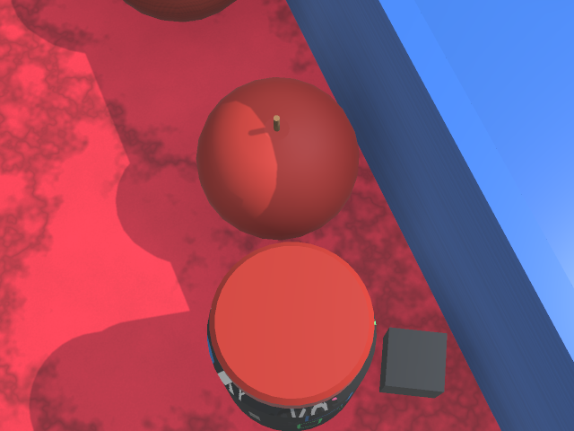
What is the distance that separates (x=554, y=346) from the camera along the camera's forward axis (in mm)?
270

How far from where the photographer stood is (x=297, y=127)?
0.344 m

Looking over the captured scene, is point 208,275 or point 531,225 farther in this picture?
point 208,275

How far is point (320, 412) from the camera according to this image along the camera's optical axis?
298 mm

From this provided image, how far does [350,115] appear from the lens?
40.3cm

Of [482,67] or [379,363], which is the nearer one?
[379,363]

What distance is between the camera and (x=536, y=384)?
301 mm

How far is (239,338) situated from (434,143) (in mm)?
97

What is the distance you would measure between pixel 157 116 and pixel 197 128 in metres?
0.021

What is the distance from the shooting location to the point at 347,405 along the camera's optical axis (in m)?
0.373

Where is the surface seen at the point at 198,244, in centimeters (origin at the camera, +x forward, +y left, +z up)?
(39.6, 4.1, -1.4)

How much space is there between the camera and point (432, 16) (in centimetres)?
43.0

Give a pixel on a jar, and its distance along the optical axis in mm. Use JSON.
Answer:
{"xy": [291, 335], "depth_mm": 286}

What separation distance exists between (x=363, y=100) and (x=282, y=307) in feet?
0.392

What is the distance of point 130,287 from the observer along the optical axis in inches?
15.35

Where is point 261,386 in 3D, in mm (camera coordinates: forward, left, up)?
(281, 8, -56)

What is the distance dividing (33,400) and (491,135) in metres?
0.244

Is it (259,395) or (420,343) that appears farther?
(420,343)
